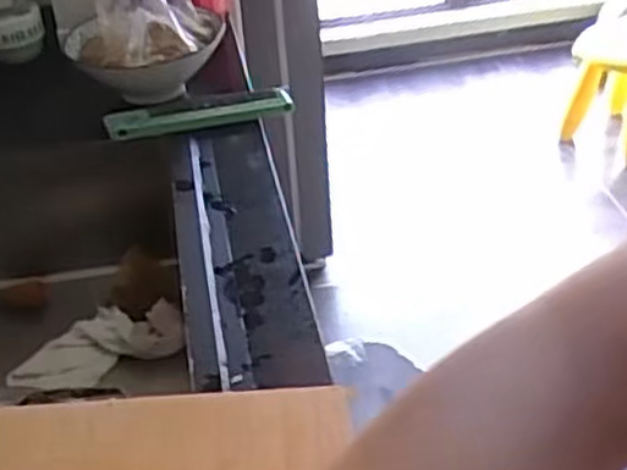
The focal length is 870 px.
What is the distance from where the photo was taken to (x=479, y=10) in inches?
102.06

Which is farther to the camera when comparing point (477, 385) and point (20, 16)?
point (20, 16)

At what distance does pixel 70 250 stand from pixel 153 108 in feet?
0.96

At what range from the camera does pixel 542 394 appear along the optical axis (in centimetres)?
33.4

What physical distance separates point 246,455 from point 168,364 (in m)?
0.38

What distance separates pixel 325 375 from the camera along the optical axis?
0.69 meters

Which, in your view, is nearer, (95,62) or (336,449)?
(336,449)

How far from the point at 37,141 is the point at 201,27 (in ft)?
0.78

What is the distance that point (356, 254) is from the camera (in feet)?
7.67

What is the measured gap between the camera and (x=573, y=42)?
247.3cm

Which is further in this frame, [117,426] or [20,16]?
[20,16]

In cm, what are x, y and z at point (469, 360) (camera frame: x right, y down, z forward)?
(6.1, 5.0, 34.8)

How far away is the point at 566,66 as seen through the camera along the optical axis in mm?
2483

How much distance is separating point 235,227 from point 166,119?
8.36 inches

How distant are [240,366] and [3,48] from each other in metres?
0.64

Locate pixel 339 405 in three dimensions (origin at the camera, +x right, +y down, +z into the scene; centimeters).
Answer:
(1.8, 12.1, 61.0)

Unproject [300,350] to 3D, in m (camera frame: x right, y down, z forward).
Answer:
(-0.011, 0.094, 0.695)

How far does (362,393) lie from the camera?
2.599 ft

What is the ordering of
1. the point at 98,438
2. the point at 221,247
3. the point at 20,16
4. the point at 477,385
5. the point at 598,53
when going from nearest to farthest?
the point at 477,385 → the point at 98,438 → the point at 221,247 → the point at 20,16 → the point at 598,53

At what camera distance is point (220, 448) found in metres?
0.59

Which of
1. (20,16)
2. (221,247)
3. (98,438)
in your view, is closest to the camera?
(98,438)

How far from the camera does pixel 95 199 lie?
1.13m
